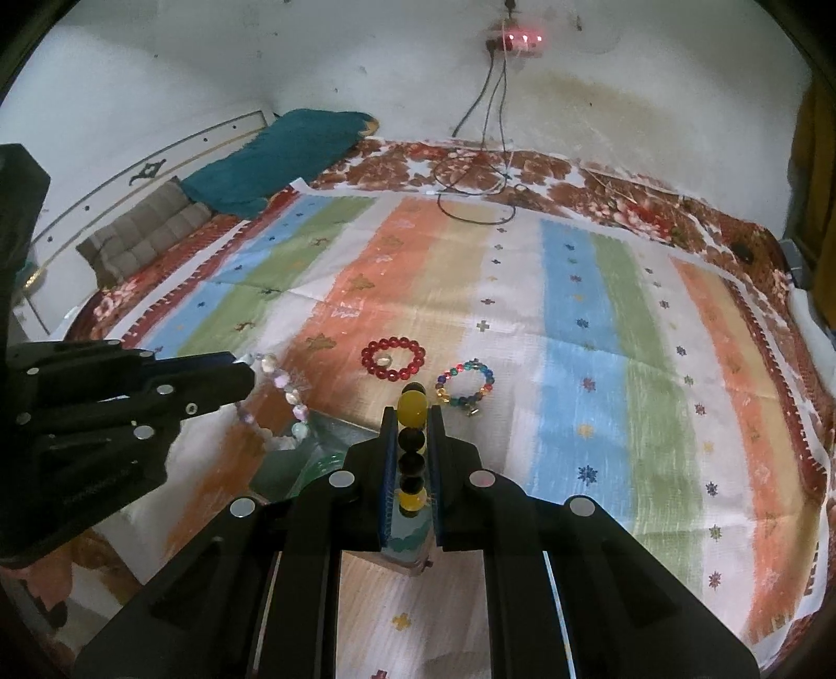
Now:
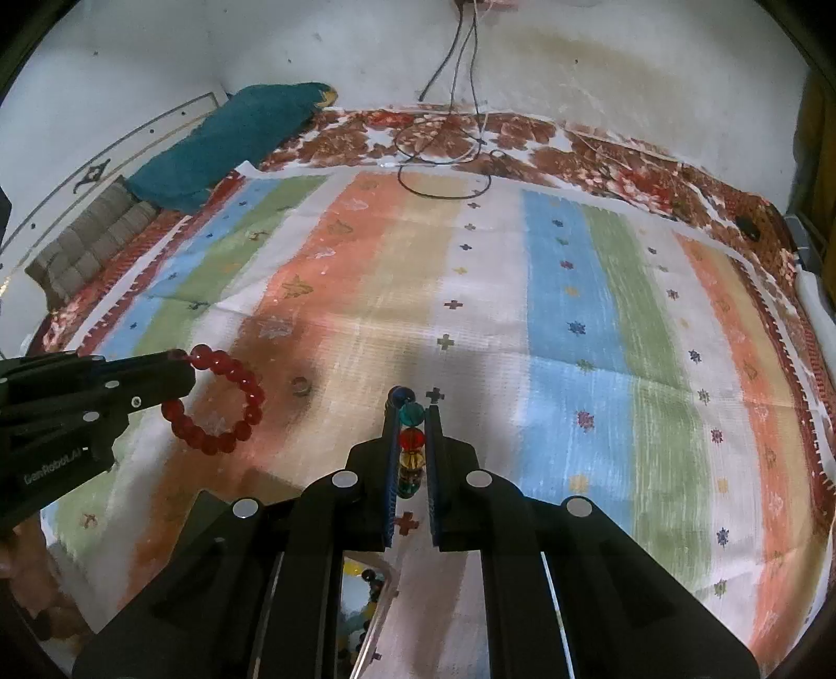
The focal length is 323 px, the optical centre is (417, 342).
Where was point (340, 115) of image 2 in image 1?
[382, 145]
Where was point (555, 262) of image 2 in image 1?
[566, 276]
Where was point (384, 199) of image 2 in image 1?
[427, 220]
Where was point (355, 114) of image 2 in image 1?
[395, 145]
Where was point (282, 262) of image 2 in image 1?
[346, 264]
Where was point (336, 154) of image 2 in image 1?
[381, 180]
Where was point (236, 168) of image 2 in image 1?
[291, 184]
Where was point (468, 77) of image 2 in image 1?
[497, 117]
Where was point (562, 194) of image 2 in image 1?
[575, 223]
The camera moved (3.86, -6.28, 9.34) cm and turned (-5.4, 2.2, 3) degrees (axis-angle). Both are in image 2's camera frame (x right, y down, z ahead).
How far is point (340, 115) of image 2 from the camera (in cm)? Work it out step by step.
In image 1: (382, 145)
Lens distortion: too large to triangulate
Depth: about 76.9 cm
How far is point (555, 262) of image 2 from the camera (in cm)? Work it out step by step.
In image 1: (566, 276)
Lens distortion: too large to triangulate
Depth: about 39.8 cm
